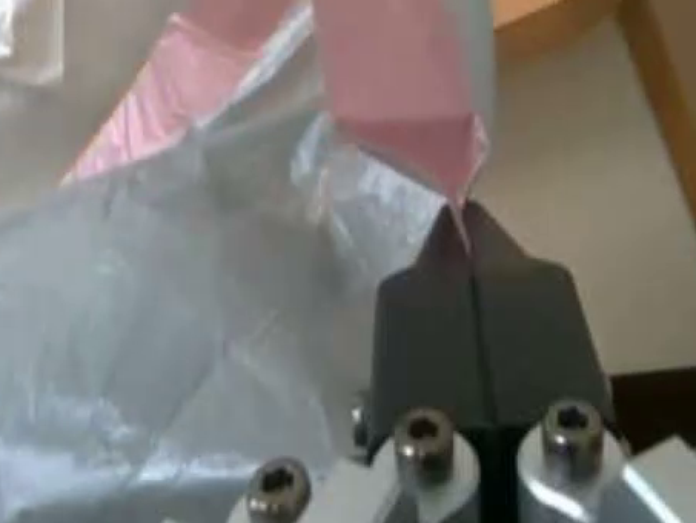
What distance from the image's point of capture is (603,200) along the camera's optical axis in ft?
1.00

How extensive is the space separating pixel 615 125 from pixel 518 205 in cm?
5.7

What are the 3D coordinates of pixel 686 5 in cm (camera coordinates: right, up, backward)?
(12.9, 7.3, -27.0)

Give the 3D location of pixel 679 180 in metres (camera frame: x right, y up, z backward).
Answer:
(0.130, 0.023, -0.282)

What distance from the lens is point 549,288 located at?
12.0cm

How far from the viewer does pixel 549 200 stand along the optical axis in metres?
0.32

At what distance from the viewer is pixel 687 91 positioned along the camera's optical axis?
0.26 metres

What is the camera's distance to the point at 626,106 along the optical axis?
272mm

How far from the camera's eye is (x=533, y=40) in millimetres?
250

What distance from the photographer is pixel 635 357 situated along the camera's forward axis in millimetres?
352

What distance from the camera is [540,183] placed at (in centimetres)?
31.3

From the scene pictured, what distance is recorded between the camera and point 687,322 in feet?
1.06

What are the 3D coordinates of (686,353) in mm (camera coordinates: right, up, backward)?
(156, -32, -336)
